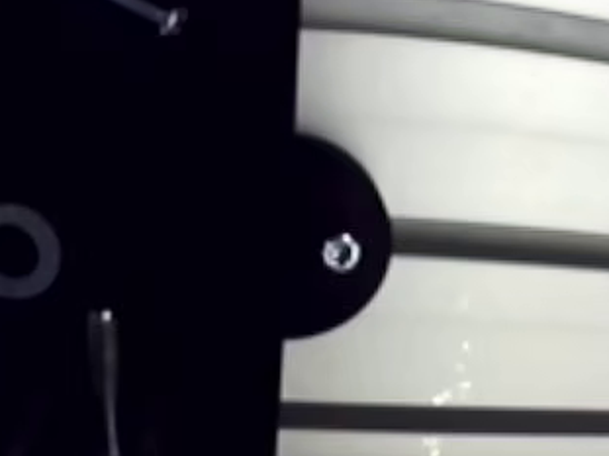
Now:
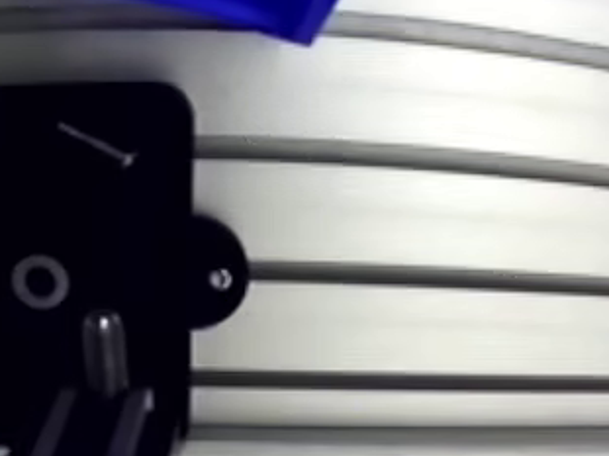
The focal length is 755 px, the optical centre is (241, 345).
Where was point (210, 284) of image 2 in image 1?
[323, 262]
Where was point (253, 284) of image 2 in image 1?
[397, 262]
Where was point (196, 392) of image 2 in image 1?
[284, 439]
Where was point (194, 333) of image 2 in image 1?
[289, 344]
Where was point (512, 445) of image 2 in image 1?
out of view
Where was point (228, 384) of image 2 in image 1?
[335, 427]
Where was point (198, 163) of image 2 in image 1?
[308, 37]
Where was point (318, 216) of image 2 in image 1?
[514, 146]
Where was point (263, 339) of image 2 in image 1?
[403, 355]
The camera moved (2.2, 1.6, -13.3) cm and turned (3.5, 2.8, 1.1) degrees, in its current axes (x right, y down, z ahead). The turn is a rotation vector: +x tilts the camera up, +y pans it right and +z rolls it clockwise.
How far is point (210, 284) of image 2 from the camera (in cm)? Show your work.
In image 1: (323, 262)
Lens distortion: small
With the camera's turn undone = (323, 262) rotated by (-3.5, -2.8, -1.1) degrees = (284, 307)
Parallax in x = 284 - 210 = 74 px
Pixels from centre = 284 - 241 = 43 px
Depth = (focal length × move right - pixels from centre × move ahead) / parallax = (755 × 2.2 - 43 × (-13.3)) / 74 = (1661 - (-571.9)) / 74 = 2232.9 / 74 = 30.2 cm
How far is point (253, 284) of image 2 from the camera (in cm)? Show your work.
In image 1: (397, 262)
Lens distortion: small
With the camera's turn undone = (397, 262) rotated by (-3.5, -2.8, -1.1) degrees = (357, 306)
Parallax in x = 357 - 253 = 104 px
Pixels from centre = 357 - 241 = 116 px
Depth = (focal length × move right - pixels from centre × move ahead) / parallax = (755 × 2.2 - 116 × (-13.3)) / 104 = (1661 - (-1542.8)) / 104 = 3203.8 / 104 = 30.8 cm
